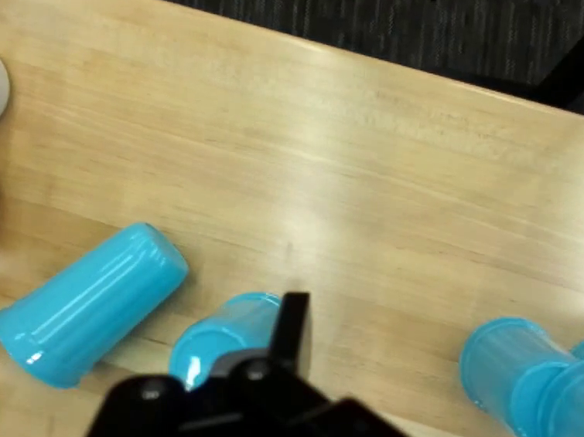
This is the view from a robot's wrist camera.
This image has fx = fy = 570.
Tell me how wide the blue plastic cup at column 64, row 325 is. Report lengths in centimeters. Leave out the unit. 6.3
Tell me the distance between the camera and the blue plastic cup at column 64, row 325. Report lengths in centimeters. Leave out the unit. 38.5
